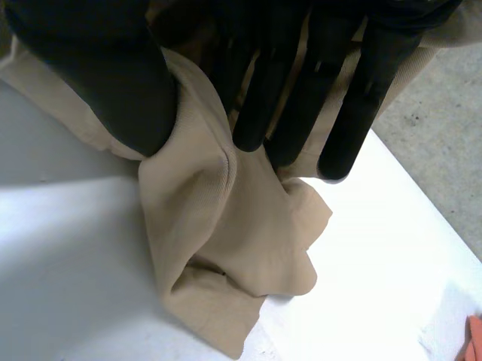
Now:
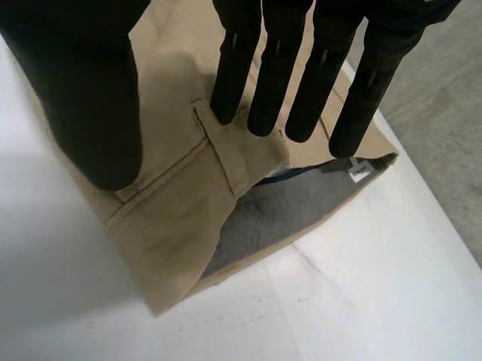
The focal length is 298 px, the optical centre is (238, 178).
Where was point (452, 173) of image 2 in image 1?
[388, 109]
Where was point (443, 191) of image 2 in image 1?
[383, 127]
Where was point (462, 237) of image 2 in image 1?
[404, 166]
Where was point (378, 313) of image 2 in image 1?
[329, 263]
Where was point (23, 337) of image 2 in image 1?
out of view
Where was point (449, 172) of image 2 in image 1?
[386, 109]
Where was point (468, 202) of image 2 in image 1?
[405, 134]
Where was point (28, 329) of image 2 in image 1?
out of view
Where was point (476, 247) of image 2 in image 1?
[417, 172]
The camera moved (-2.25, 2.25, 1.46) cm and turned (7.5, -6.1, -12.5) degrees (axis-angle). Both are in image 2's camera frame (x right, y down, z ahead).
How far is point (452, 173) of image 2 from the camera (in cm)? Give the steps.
Same point in image 1: (388, 109)
Lens distortion: small
Corrected for the turn = (388, 109) rotated by (-7.5, 6.1, 12.5) degrees = (435, 185)
Parallax in x = 435 - 452 = -17 px
Pixels from centre = 435 - 238 = 197 px
Depth = (focal length * move right - pixels from centre * move ahead) / parallax = (298 * (-2.25) - 197 * 1.46) / (-17) = (-670.5 - 287.62) / (-17) = -958.12 / (-17) = 56.4 cm
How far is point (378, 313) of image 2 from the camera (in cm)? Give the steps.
Same point in image 1: (329, 263)
Lens distortion: small
Corrected for the turn = (329, 263) rotated by (-7.5, 6.1, 12.5) degrees = (343, 334)
Parallax in x = 343 - 378 = -35 px
Pixels from centre = 343 - 238 = 105 px
Depth = (focal length * move right - pixels from centre * move ahead) / parallax = (298 * (-2.25) - 105 * 1.46) / (-35) = (-670.5 - 153.3) / (-35) = -823.8 / (-35) = 23.5 cm
